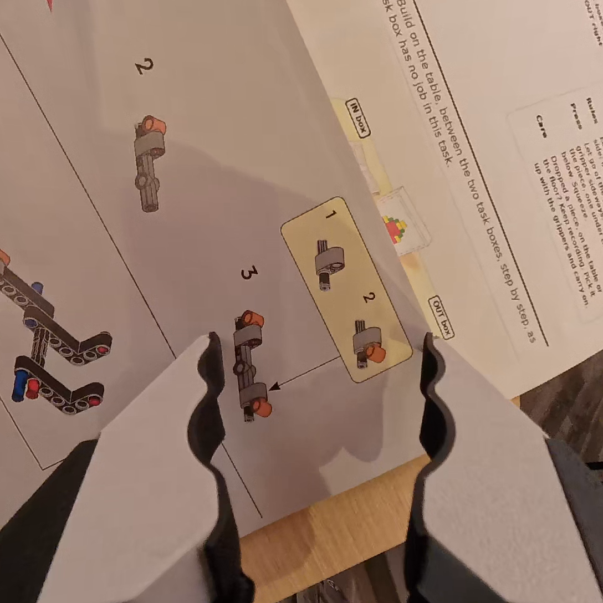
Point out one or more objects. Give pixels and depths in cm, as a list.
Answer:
- printed sheet (511, 89): 17.6 cm

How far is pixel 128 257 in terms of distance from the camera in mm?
155

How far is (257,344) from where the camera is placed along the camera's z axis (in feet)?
0.503

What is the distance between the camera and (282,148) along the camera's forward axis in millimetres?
157

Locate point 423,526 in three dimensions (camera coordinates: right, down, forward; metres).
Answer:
(0.020, 0.036, 0.066)

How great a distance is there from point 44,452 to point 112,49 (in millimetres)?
132

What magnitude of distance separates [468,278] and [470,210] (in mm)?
24

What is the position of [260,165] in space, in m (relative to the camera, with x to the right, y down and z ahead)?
(-0.013, -0.042, 0.157)

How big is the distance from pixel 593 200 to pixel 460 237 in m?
0.064

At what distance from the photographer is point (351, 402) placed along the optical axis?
15.1cm

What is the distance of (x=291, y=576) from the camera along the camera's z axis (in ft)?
0.509

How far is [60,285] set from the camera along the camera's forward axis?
0.155 metres

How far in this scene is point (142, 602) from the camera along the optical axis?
56mm

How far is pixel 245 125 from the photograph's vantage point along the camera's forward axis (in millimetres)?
157
